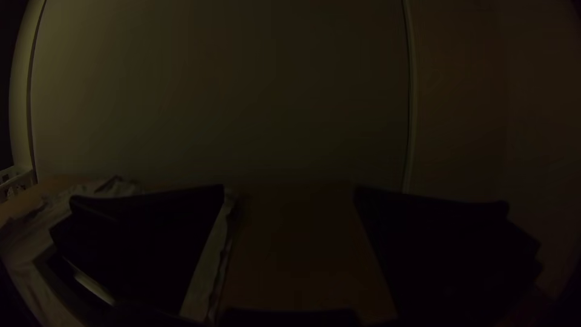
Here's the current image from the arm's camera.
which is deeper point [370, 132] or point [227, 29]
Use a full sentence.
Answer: Out of point [370, 132] and point [227, 29], the one further from the camera is point [370, 132].
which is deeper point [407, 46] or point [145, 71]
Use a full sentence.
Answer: Out of point [407, 46] and point [145, 71], the one further from the camera is point [407, 46].
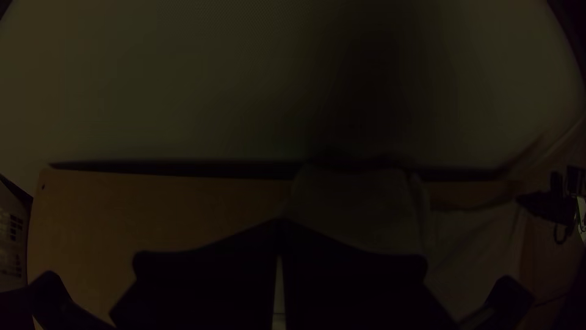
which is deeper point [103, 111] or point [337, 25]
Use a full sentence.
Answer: Out of point [103, 111] and point [337, 25], the one further from the camera is point [103, 111].
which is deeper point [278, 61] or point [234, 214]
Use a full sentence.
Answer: Out of point [278, 61] and point [234, 214], the one further from the camera is point [234, 214].
